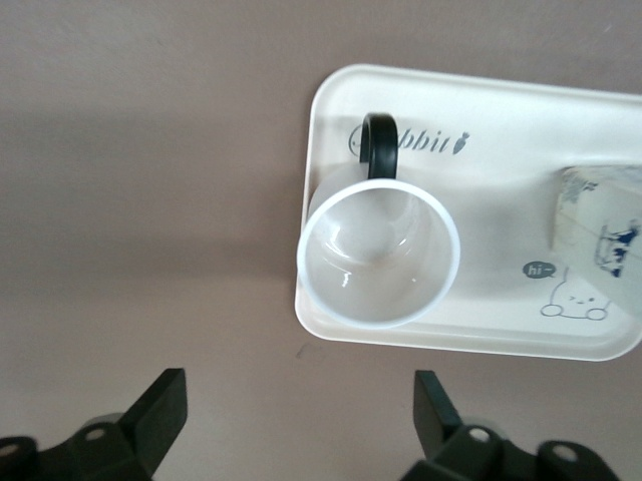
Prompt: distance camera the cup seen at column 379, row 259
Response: It's roughly 31.7 cm from the lens.

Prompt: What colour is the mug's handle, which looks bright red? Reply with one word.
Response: Black

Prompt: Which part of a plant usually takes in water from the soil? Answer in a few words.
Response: The roots

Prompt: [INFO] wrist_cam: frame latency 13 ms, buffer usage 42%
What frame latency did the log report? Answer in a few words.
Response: 13 ms

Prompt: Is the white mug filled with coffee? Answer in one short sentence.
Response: No, the mug looks empty.

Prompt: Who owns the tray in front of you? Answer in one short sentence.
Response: I can't tell from a photo who owns the tray.

